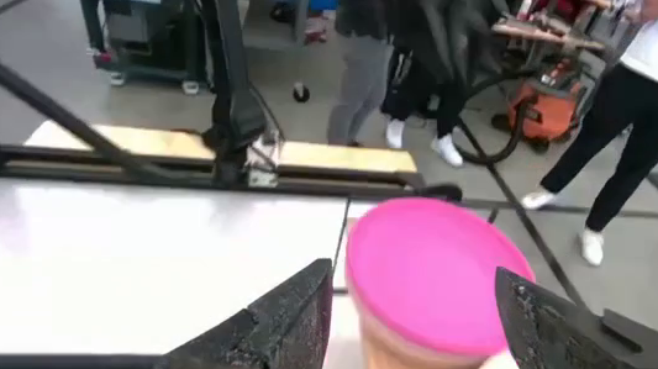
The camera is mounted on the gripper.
Quick check: fingertips to the pink plate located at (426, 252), along the approach axis, how far, in mm? Tell me briefly.
264 mm forward.
How far to the left or right of where the gripper is pointing is the pink plate, in mm? Tell me briefly.
Something like 46 mm to the right.
